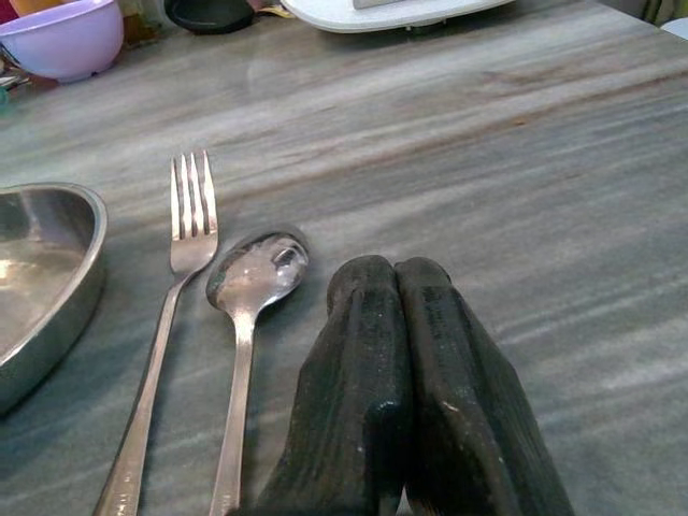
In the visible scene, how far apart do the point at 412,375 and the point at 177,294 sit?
13.6 centimetres

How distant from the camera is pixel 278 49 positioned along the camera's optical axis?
1.391ft

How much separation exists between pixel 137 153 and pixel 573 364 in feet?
0.966

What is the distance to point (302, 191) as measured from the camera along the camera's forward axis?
0.223 metres

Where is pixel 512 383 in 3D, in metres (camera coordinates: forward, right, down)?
(0.064, 0.025, 0.020)

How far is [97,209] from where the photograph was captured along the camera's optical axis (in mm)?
187

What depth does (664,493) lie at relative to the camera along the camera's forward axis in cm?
10.0

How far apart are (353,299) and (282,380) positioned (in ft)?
0.253

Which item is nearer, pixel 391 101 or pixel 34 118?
pixel 391 101

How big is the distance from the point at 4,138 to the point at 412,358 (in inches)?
18.28

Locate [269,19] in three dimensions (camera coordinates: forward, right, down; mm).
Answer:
(526, -92, -281)

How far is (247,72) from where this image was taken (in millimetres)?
393

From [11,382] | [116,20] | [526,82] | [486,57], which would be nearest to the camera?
[11,382]

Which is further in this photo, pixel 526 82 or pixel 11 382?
pixel 526 82

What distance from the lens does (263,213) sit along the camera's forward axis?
21.5 cm

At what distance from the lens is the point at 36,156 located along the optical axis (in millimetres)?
340

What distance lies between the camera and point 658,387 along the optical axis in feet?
0.385
